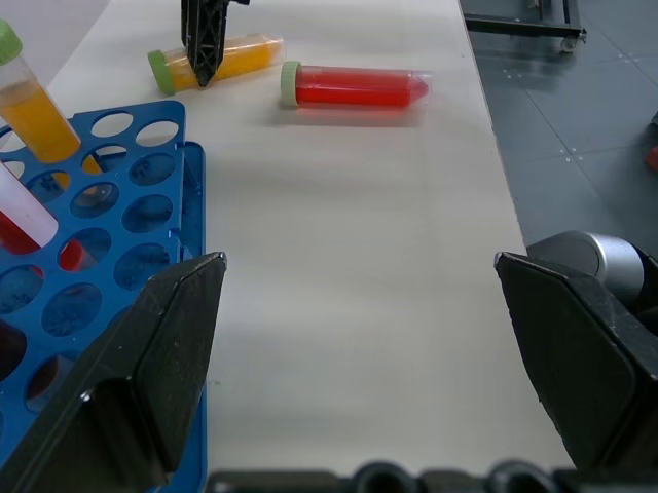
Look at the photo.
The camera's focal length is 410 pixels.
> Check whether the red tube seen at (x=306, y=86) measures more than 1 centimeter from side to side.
Yes.
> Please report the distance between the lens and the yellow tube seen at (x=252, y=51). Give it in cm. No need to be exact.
35
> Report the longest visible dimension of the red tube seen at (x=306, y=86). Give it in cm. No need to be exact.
11
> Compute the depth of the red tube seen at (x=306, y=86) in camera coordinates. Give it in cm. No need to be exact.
32
